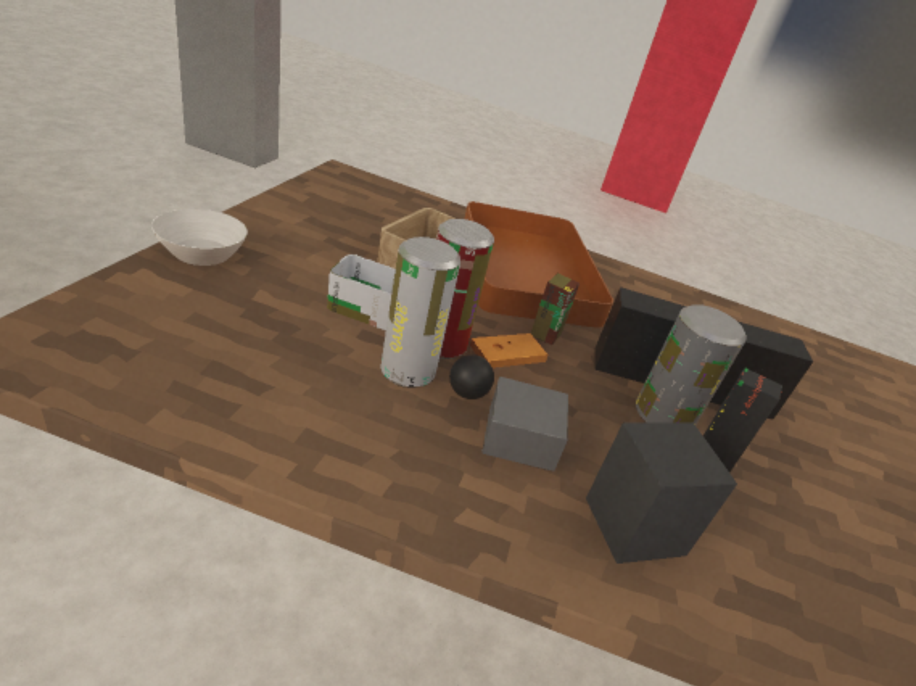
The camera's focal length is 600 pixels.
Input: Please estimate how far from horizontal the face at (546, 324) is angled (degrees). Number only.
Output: 90
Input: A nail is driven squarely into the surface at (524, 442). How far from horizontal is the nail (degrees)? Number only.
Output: 0
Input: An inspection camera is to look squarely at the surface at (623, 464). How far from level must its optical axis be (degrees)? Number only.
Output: 0
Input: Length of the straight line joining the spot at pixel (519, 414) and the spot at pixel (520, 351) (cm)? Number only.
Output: 14.6
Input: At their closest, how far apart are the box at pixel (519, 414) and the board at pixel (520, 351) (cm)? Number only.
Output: 6.3
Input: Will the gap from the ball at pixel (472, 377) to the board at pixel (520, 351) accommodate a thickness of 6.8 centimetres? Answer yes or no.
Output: no
